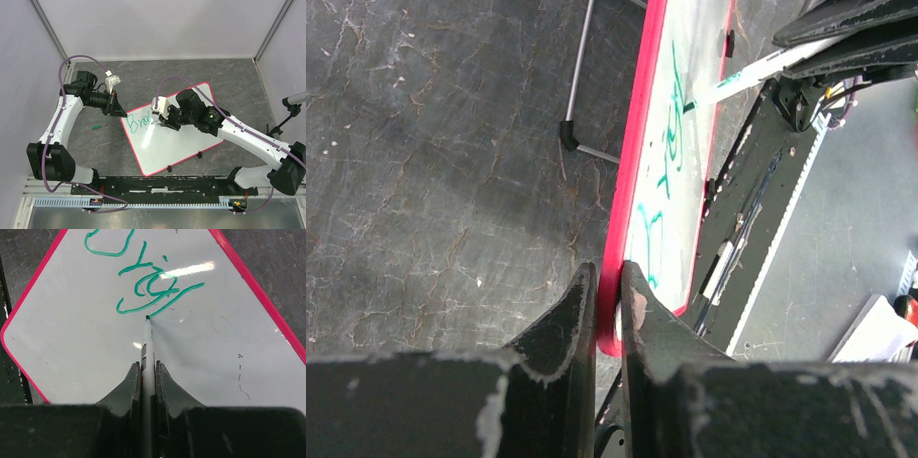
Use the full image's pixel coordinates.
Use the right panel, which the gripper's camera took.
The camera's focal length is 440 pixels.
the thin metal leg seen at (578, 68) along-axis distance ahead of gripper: 10.0 inches.
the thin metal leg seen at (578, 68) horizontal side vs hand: Left.
